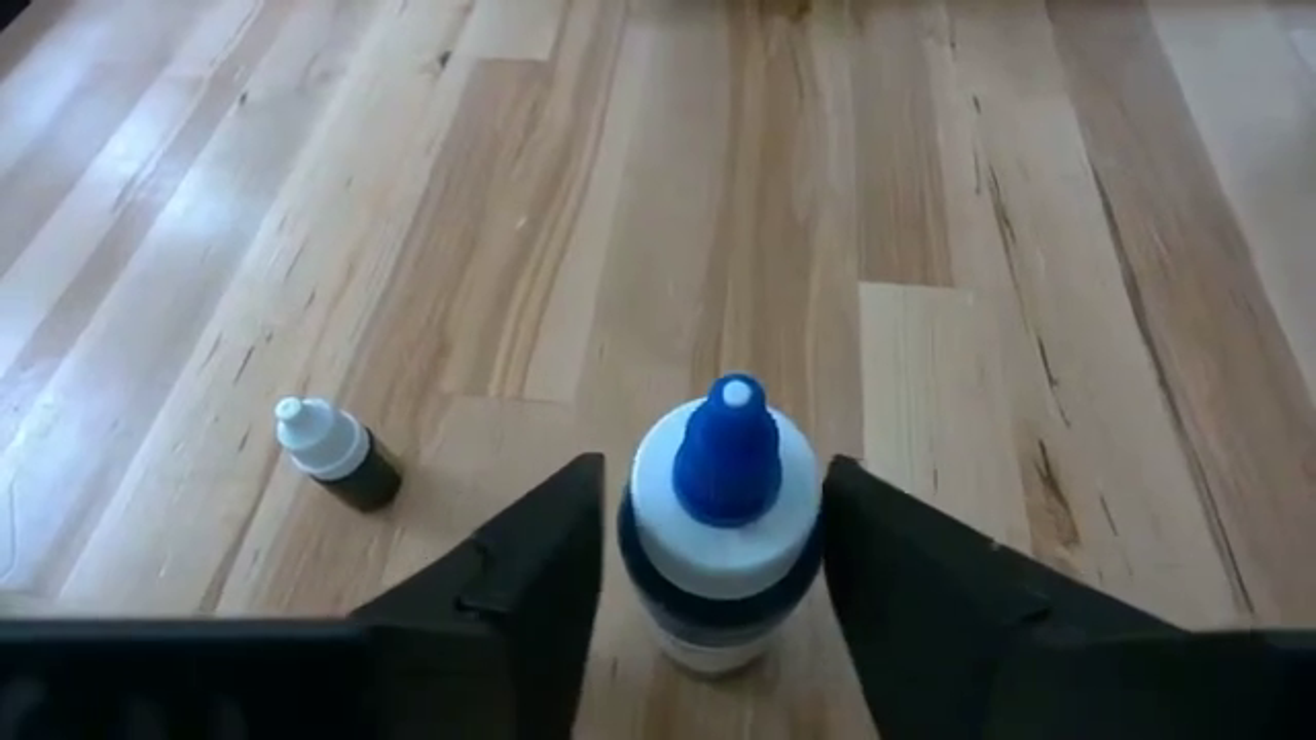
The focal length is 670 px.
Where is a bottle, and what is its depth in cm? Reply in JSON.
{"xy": [720, 533], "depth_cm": 9.0}
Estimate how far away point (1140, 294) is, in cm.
22.0
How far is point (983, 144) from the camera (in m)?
0.26
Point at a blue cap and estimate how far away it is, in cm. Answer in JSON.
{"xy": [728, 459], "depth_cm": 8.3}
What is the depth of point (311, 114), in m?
0.28
